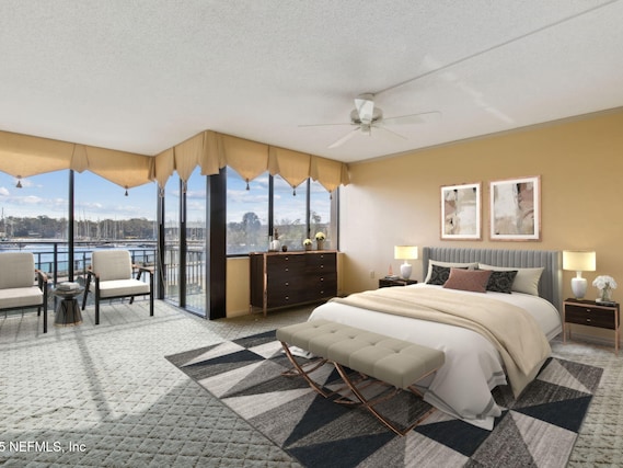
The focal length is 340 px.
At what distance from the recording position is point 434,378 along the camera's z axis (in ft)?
8.33

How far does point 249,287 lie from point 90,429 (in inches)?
127

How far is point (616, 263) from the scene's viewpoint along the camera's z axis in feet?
12.6

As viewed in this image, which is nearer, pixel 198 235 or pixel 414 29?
pixel 414 29

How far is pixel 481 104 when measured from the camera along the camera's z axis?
373 cm

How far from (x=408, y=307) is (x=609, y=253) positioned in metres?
2.60

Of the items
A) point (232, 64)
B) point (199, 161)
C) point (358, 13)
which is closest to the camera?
point (358, 13)

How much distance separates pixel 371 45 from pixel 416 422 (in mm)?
2696

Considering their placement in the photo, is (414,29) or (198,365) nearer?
(414,29)

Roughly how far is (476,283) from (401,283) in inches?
51.4

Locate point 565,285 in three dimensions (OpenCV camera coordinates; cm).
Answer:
(312, 63, 418)

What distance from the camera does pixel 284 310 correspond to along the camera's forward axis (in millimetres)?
5584

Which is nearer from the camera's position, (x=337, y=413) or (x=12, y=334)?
(x=337, y=413)

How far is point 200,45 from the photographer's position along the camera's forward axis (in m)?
2.60

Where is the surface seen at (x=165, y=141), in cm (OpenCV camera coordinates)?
(-222, -141, 528)

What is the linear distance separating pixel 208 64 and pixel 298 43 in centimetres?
83

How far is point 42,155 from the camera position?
196 inches

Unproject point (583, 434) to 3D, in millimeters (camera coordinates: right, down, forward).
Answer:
(1716, 1266, 2150)

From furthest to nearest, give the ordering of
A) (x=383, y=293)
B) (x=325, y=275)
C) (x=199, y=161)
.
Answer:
(x=325, y=275) > (x=199, y=161) > (x=383, y=293)

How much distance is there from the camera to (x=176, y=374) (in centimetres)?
309

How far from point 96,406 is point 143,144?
160 inches

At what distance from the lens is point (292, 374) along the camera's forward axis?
120 inches

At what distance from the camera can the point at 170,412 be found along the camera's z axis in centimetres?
244
